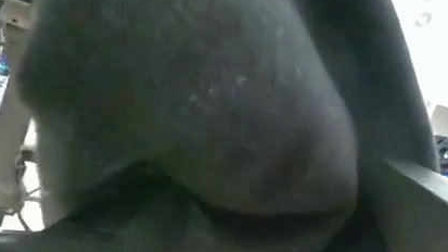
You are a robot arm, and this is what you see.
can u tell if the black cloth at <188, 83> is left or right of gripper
Compared with the jaws, the black cloth at <188, 83> is off to the left.
